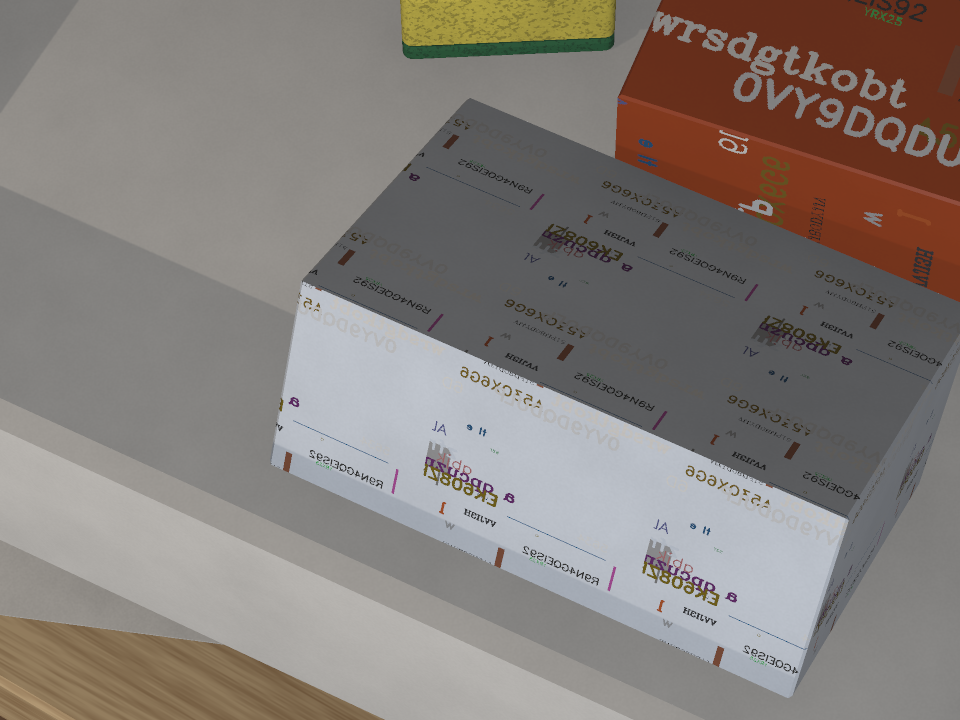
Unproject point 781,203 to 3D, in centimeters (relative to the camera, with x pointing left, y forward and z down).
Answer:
(-8.5, 97.5, -4.4)

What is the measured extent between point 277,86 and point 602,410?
0.219 meters

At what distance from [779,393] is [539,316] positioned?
0.067 metres

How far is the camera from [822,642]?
0.927 m

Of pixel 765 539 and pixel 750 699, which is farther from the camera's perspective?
pixel 750 699

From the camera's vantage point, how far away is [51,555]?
97.7 cm

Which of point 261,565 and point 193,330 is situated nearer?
point 261,565

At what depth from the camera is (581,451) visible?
898mm

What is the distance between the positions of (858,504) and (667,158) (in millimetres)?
144

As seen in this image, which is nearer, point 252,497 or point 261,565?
point 261,565

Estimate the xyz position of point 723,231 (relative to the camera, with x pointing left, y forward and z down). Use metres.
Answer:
(-0.068, 0.956, -0.036)

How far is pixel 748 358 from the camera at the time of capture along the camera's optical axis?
915 mm

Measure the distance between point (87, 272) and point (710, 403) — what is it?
223mm

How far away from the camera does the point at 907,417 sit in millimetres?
907

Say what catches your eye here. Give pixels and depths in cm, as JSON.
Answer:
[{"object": "box", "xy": [618, 391], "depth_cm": 89.5}]

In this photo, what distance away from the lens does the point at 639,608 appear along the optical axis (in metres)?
0.918

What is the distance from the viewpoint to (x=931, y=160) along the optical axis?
94.9 cm

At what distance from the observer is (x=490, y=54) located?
106.3cm
